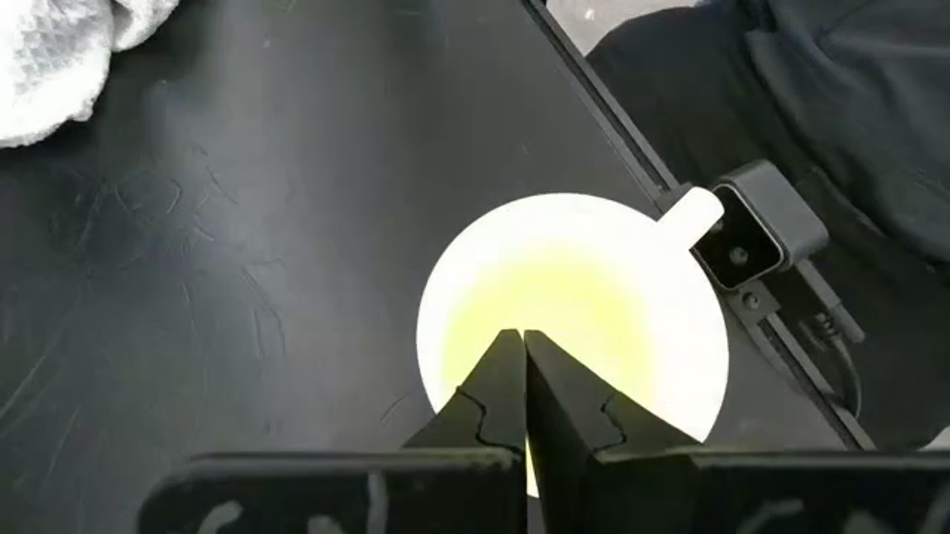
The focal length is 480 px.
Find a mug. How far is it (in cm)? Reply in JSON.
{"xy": [566, 267], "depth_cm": 14.2}
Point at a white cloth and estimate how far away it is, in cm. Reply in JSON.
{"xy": [61, 34], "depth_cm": 23.3}
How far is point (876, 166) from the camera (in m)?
0.442
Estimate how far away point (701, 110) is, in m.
0.533
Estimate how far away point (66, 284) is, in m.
0.227
